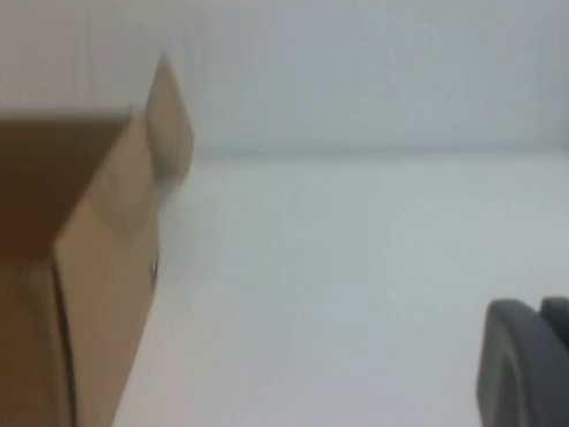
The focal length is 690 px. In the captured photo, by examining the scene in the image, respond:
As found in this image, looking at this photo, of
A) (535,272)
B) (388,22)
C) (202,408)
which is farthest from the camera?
(388,22)

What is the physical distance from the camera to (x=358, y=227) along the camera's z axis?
0.604 meters

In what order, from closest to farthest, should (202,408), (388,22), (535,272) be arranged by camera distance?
(202,408) < (535,272) < (388,22)

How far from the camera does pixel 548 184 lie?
0.688 m

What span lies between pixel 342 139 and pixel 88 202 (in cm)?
45.2

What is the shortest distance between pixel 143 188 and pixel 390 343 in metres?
0.190

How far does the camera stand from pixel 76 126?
49.2 centimetres

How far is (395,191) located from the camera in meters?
0.673

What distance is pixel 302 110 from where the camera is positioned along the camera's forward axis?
72.4cm

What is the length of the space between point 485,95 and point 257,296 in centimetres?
36.0

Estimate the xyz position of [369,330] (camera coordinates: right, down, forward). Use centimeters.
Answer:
(5.8, 7.9, 46.9)

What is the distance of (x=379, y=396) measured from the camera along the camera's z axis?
41.0 centimetres

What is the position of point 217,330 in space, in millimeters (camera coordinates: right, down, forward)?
(-46, 79, 468)

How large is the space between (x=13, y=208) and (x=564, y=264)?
0.427m

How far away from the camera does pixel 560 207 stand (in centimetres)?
64.1

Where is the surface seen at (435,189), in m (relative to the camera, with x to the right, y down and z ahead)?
(0.146, -0.023, 0.676)

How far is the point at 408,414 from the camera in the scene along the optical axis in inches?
15.64

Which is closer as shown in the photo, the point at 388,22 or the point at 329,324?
the point at 329,324

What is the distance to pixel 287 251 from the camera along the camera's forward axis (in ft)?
1.854

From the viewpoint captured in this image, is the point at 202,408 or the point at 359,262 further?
the point at 359,262

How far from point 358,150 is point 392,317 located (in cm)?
29.4

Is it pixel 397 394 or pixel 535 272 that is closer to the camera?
pixel 397 394

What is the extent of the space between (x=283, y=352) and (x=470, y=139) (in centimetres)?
39.4
